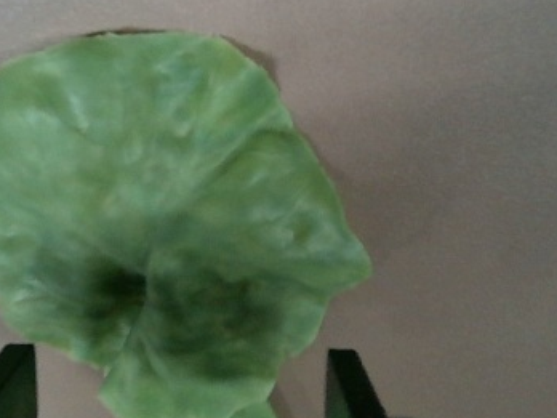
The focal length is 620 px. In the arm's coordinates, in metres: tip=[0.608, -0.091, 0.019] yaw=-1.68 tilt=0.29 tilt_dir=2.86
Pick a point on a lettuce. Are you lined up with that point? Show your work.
Lettuce: at (159, 231)
Going straight down, the gripper lands at: (183, 372)
Error right in the image ≈ -0.005 m
Error up in the image ≈ 0.041 m
Image right, in the arm's axes = (cos(yaw), sin(yaw)) = (cos(-1.68), sin(-1.68)) = (-0.109, -0.994)
Image up, in the arm's axes = (-sin(yaw), cos(yaw)) = (0.994, -0.109)
Move = error right × image right + error up × image up = -0.005 × (-0.109, -0.994) + 0.041 × (0.994, -0.109) = (0.041, 0.001) m
Target = tip + move = (0.608, -0.091) + (0.041, 0.001) = (0.649, -0.090) m
Length of the move = √(0.041² + 0.001²) = 0.041 m
Lined up (within 0.02 m)? 0.041 ≥ 0.02, so no
